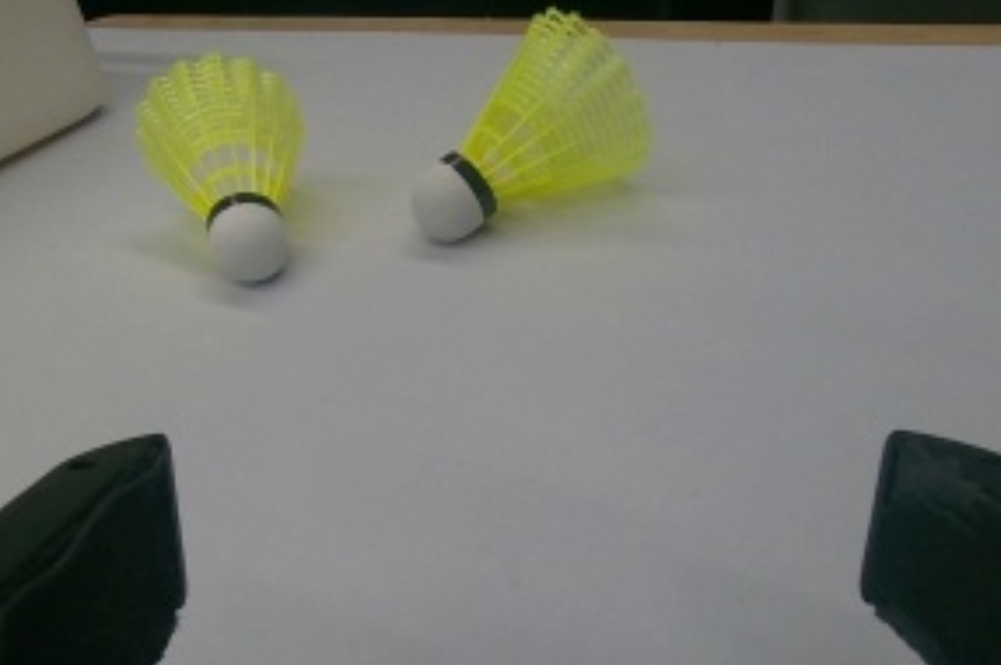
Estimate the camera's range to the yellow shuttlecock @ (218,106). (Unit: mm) 271 mm
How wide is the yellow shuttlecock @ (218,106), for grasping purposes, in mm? 55 mm
